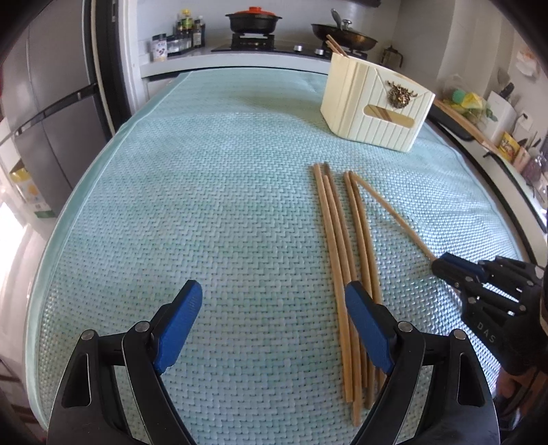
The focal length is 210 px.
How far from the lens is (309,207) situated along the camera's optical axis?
19.6cm

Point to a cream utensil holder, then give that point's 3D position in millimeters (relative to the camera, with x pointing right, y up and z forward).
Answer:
(376, 102), at (147, 175, 234)

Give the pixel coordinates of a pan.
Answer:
(342, 34)

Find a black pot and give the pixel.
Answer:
(253, 20)

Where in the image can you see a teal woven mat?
(205, 205)

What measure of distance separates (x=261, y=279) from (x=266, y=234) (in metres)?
0.039

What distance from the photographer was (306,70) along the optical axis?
56.8 centimetres

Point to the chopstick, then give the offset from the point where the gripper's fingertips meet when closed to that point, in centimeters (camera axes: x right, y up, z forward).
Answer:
[397, 217], offset (13.3, 4.5, 6.6)

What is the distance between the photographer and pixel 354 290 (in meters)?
0.103

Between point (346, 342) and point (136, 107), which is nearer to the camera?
point (346, 342)

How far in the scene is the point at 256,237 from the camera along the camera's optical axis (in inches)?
6.69

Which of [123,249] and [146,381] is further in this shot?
[123,249]

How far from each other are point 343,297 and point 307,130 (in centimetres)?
25.2

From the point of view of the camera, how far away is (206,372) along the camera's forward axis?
0.341 feet

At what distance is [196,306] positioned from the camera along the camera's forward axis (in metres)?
0.105

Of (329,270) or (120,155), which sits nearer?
(329,270)

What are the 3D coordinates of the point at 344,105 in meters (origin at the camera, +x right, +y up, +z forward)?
(0.103, 0.172, 0.254)

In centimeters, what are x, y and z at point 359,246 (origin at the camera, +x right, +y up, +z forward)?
(7.5, -1.7, 17.2)

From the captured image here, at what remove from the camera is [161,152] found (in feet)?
0.776

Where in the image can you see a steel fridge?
(45, 102)

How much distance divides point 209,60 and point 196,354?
758mm

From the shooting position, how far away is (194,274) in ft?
0.476

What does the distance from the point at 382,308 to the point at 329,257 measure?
82mm
